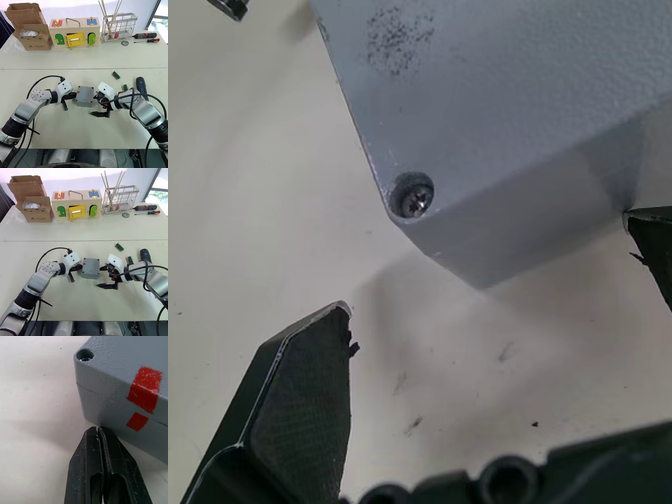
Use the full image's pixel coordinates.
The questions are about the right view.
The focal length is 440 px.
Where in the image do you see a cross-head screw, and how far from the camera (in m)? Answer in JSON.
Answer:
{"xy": [416, 197], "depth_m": 0.068}

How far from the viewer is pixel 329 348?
0.321 ft

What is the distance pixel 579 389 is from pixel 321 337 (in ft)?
0.202

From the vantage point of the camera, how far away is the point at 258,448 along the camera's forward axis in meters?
0.066

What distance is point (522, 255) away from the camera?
100 mm

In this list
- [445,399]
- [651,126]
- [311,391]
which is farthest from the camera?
[445,399]

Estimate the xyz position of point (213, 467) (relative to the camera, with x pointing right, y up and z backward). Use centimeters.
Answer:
(-2.9, -3.1, -6.3)

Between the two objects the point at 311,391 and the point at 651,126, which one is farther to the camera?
the point at 311,391

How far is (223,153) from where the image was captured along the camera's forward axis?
0.168 meters

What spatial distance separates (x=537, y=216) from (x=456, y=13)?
3.9cm

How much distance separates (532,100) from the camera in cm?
6.5

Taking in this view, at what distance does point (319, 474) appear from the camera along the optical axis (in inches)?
3.07

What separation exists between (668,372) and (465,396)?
1.93 inches

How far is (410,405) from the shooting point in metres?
0.117

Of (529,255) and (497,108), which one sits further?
(529,255)

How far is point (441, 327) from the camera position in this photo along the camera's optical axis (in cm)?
12.0

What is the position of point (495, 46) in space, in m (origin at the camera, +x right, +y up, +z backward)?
(0.012, 0.033, -0.070)

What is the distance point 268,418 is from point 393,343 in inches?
2.20
